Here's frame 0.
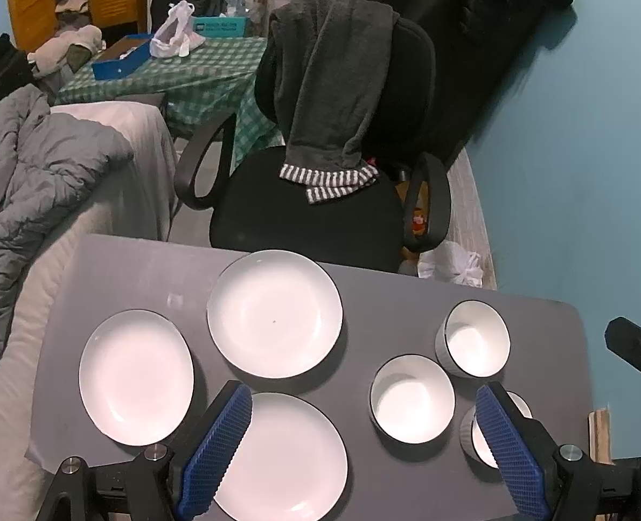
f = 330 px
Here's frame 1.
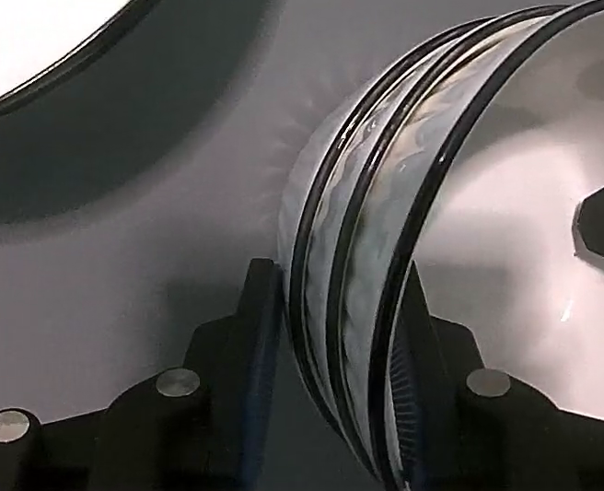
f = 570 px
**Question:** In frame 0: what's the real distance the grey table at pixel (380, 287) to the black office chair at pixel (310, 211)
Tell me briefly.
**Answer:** roughly 38.2 centimetres

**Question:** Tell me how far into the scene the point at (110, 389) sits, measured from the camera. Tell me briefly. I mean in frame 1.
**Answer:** Approximately 15.7 centimetres.

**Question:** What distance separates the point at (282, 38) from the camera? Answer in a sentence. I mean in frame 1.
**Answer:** It's about 14.9 centimetres away.

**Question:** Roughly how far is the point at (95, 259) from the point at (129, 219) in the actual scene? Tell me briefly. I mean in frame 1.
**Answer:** Looks like 1.5 centimetres.

